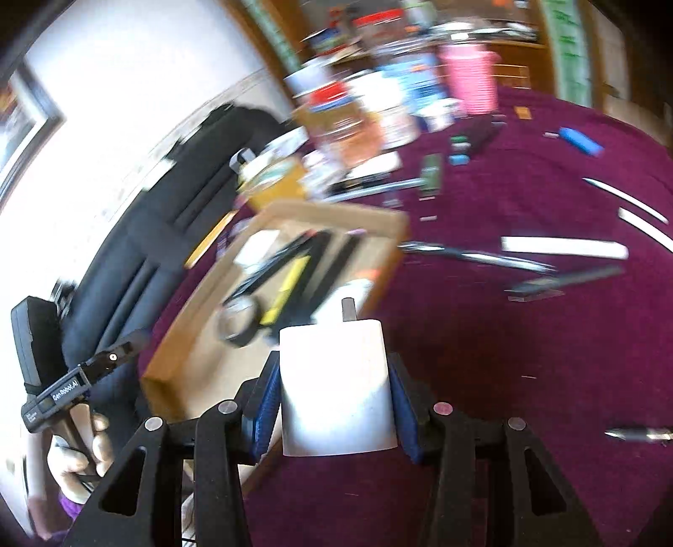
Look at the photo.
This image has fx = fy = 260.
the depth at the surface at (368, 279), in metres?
Roughly 0.219 metres.
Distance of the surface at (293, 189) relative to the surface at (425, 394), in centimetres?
It comes to 34.4 centimetres.
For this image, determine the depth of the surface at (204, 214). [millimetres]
It's roughly 1067 millimetres from the lens.
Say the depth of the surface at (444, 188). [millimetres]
It's 273 millimetres away.
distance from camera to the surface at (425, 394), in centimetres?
It's 8.1 centimetres away.
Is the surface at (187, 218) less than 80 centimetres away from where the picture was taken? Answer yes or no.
No
